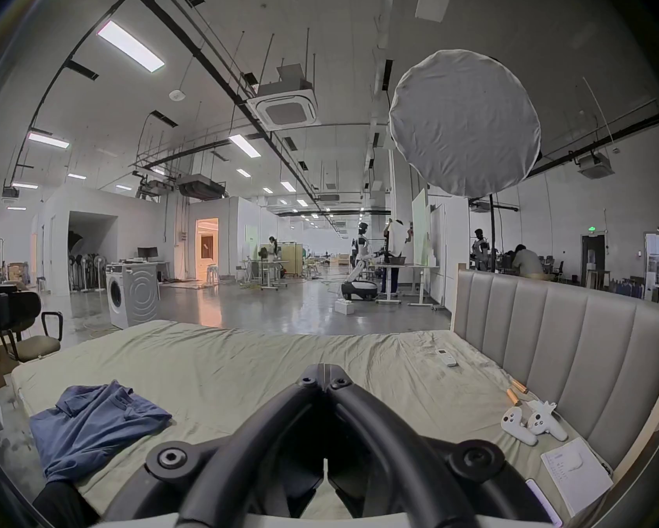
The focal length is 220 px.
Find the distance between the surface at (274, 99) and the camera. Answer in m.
Roughly 2.671 m.
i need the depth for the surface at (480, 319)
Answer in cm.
Roughly 80.8 cm.
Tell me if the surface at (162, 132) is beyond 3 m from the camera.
Yes.
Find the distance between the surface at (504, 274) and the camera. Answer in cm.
Roughly 70.1 cm.
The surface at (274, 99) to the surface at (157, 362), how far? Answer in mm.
Roughly 3500 mm.
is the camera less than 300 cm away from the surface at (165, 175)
No.
